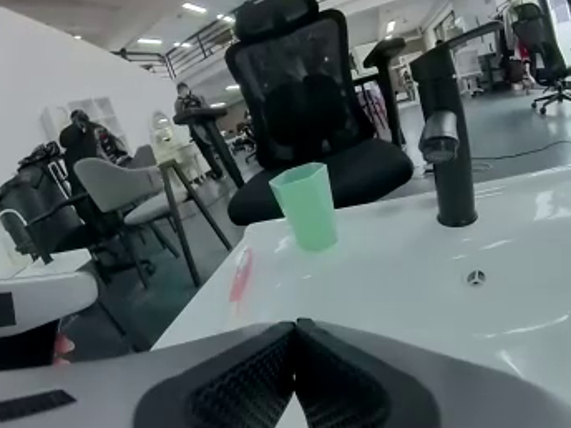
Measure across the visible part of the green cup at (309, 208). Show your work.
Real size ≈ 5.5 cm
Edge pixels: (285, 215), (332, 202)
Apparent size = √((332 − 285)² + (215 − 202)²) = 49 px
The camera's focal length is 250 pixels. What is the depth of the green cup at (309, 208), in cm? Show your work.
Depth = focal length × real size / apparent size = 250 × 5.5 / 49 = 28.1 cm
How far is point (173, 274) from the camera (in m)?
1.364
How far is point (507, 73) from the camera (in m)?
3.276
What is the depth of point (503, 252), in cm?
18.2
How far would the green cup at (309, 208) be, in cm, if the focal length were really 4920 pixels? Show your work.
Depth = focal length × real size / apparent size = 4920 × 5.5 / 49 = 552.2 cm
